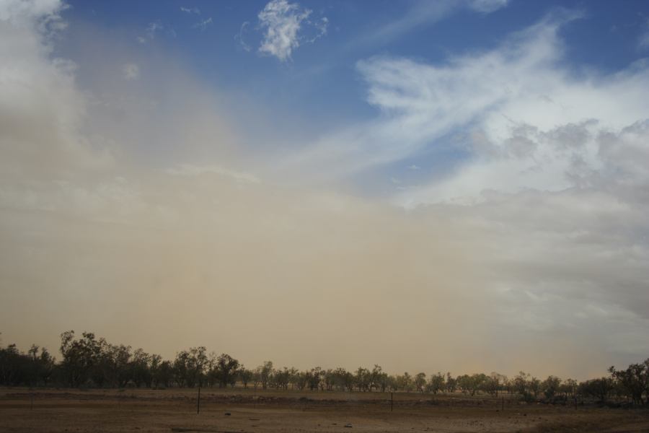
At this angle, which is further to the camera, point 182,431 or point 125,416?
point 125,416

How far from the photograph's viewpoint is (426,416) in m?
53.5

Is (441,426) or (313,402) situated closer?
(441,426)

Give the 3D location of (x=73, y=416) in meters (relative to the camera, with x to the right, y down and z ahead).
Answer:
(-20.98, 16.70, 38.66)

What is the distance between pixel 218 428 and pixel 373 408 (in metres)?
37.2

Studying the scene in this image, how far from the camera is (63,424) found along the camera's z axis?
3250cm

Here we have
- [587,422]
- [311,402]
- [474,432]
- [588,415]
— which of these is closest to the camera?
[474,432]

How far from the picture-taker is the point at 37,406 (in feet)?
157

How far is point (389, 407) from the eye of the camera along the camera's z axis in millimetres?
69812

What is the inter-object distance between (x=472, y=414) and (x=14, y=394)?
64560 mm

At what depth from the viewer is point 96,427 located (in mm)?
31406

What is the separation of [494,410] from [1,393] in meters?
74.2

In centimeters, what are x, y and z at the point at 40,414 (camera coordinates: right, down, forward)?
(-2405, 1674, 3916)

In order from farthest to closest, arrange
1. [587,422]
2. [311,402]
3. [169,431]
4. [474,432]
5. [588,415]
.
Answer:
[311,402] > [588,415] > [587,422] > [474,432] > [169,431]

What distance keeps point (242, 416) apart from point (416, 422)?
679 inches

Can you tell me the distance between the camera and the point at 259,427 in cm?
3606

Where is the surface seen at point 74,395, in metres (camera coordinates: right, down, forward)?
(-38.21, 27.40, 70.81)

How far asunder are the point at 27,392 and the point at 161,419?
5166cm

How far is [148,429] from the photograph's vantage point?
106 ft

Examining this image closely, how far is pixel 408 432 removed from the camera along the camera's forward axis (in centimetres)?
3569

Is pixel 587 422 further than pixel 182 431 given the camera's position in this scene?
Yes

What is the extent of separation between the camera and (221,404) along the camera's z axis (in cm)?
6456

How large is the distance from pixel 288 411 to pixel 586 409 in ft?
176
